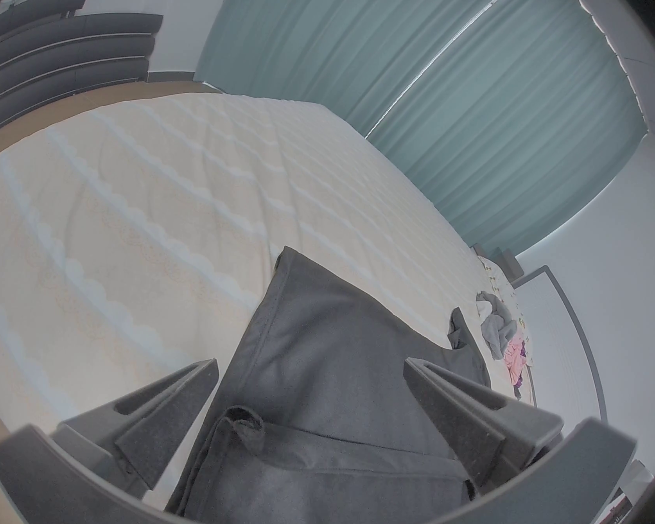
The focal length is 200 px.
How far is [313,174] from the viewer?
1.265ft

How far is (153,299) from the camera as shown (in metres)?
0.122

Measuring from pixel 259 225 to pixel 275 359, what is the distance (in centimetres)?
15.1

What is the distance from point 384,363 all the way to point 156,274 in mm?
255

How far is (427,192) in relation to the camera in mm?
1474

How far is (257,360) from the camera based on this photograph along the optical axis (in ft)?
0.481

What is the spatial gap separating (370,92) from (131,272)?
1.632 metres

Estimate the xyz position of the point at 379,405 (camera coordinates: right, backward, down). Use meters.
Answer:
(0.059, -0.188, 0.155)

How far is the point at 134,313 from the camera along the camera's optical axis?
0.108 metres

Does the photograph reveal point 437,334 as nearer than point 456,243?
Yes

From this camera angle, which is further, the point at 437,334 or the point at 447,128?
the point at 447,128

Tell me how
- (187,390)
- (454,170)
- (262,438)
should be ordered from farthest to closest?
(454,170) > (262,438) > (187,390)

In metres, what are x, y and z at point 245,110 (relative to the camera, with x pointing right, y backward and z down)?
(-0.192, -0.400, -0.371)

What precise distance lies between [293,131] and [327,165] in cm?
14.8

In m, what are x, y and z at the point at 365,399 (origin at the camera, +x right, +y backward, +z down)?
(0.041, -0.183, 0.141)

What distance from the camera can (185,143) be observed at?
0.744 ft

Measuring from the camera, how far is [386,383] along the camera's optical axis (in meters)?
0.211

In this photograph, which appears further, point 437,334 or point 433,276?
point 433,276

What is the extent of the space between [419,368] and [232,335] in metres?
0.138

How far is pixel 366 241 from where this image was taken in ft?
1.188

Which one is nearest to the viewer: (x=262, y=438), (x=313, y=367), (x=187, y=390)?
(x=187, y=390)

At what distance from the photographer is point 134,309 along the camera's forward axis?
0.358 ft

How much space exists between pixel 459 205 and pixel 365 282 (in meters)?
1.625
